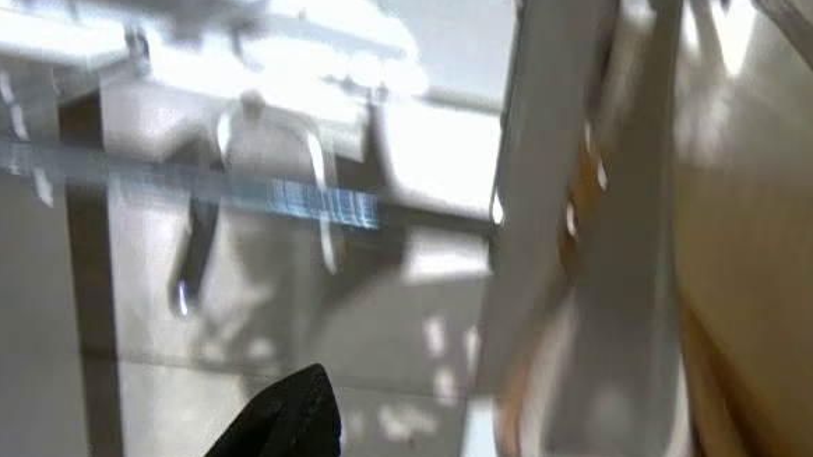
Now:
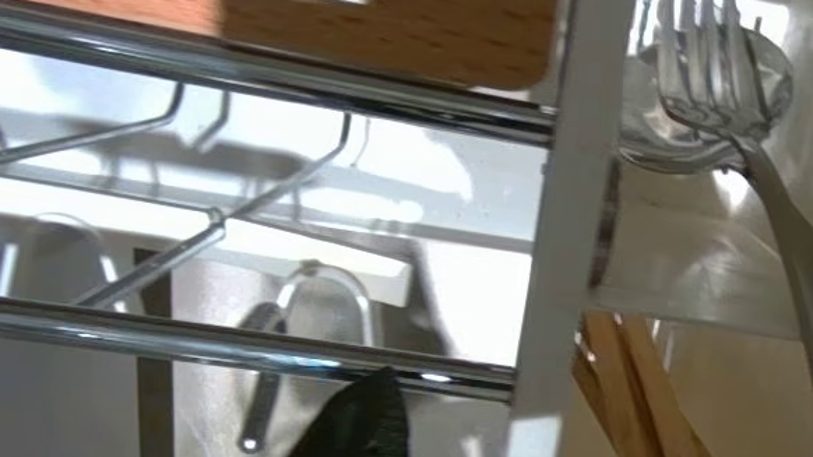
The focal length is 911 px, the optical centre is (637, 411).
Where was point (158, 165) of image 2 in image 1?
[77, 1]
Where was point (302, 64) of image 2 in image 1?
out of view
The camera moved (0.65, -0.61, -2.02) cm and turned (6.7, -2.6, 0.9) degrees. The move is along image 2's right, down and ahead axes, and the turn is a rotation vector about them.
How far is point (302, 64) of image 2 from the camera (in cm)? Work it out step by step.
In image 1: out of view, so can't triangulate
Estimated depth ≈ 14.4 cm
